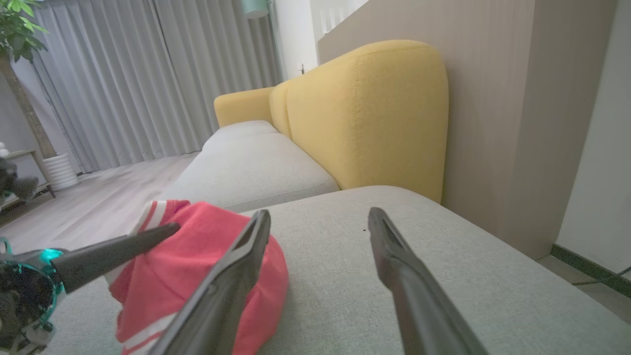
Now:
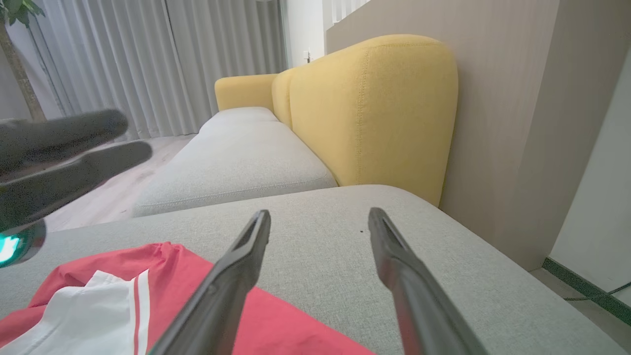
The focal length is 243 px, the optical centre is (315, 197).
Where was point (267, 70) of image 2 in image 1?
[263, 84]
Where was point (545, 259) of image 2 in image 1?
[552, 246]
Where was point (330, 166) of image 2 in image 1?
[330, 172]
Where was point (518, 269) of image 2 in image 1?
[517, 254]
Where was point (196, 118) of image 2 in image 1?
[198, 136]
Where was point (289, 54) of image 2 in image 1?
[283, 68]
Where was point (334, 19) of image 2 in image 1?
[324, 30]
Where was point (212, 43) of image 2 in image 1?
[208, 62]
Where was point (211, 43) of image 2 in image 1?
[208, 63]
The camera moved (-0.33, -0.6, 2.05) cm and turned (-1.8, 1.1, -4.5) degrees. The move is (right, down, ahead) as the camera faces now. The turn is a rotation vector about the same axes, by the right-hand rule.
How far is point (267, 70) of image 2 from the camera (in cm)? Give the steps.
Same point in image 1: (263, 84)
Lens distortion: small
With the camera's turn undone = (263, 84) rotated by (1.8, -1.1, 4.5) degrees = (267, 70)
Disparity in x = 267 − 267 = 0 px, too small to triangulate
Depth by eye ≈ 331.2 cm
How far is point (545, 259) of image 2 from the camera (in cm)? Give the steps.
Same point in image 1: (552, 246)
Lens distortion: too large to triangulate
Depth by eye ≈ 72.1 cm
